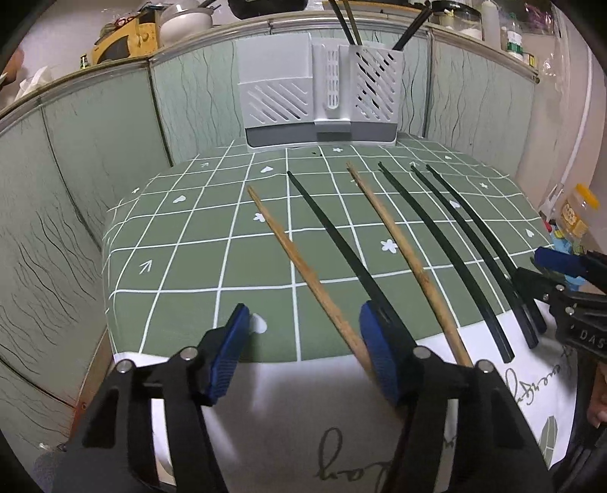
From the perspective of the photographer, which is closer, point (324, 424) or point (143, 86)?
point (324, 424)

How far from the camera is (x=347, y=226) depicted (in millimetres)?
182

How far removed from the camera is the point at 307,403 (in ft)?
0.31

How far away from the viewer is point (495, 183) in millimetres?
247

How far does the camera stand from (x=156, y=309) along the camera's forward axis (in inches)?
5.19

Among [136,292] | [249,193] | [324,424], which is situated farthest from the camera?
[249,193]

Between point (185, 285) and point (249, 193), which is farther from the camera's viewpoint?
point (249, 193)

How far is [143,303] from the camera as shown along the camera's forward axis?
0.441 feet

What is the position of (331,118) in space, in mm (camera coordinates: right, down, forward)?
(42, -198, 304)

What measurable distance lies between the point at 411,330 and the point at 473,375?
0.06 metres

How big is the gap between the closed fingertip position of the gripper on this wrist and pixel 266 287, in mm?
30

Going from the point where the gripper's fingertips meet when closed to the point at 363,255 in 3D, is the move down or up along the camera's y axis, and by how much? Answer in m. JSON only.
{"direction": "up", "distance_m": 0.033}

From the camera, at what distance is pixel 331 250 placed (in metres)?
0.17

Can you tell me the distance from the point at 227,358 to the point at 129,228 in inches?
8.15

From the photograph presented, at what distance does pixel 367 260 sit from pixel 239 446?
13.7 centimetres

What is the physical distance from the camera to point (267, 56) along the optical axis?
0.24 m

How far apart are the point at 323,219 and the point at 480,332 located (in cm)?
14.6

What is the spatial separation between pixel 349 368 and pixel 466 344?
0.07m

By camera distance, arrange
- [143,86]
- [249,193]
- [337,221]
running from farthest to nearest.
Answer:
[143,86] > [249,193] > [337,221]

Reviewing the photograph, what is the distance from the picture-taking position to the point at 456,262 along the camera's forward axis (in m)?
0.15

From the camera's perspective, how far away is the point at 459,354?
100 millimetres

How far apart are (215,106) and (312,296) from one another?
73.8 centimetres

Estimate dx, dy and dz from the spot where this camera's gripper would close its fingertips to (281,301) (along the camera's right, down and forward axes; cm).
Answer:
(-1.3, -0.5, 0.7)

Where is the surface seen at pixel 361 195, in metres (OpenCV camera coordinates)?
(0.056, -0.055, 0.216)

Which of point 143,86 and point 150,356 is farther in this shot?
point 143,86

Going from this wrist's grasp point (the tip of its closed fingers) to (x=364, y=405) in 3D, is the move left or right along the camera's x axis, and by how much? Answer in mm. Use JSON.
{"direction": "right", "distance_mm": 29}

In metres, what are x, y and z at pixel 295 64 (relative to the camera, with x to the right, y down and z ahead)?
(-0.011, -0.257, 0.244)
